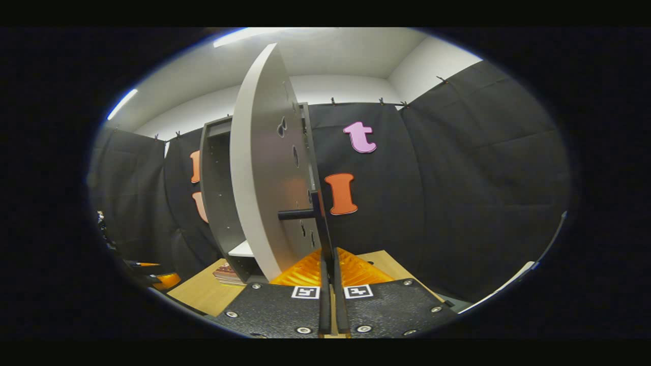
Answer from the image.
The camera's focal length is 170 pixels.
depth reading for the surface at column 444, row 254 (inches) = 31.6
measured depth of the surface at column 220, row 188 (inches) = 23.1
the surface at column 240, row 239 camera range (inches) = 25.9
spatial distance the surface at column 444, row 254 to the surface at column 240, row 239 (inches) = 49.7
